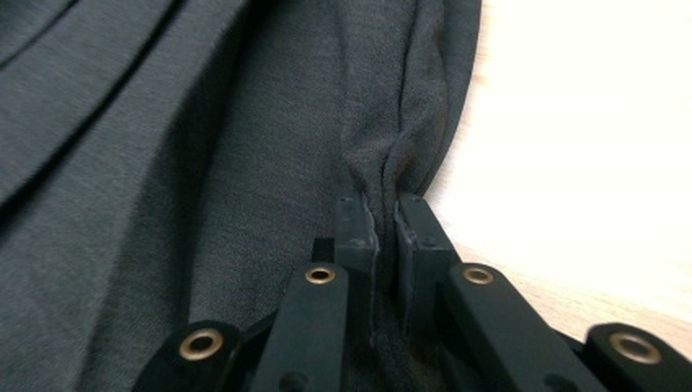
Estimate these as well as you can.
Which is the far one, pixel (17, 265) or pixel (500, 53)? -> Pixel (500, 53)
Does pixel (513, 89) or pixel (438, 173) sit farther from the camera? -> Pixel (513, 89)
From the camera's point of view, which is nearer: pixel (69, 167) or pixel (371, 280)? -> Pixel (371, 280)
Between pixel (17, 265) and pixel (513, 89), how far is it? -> ~8.1 inches
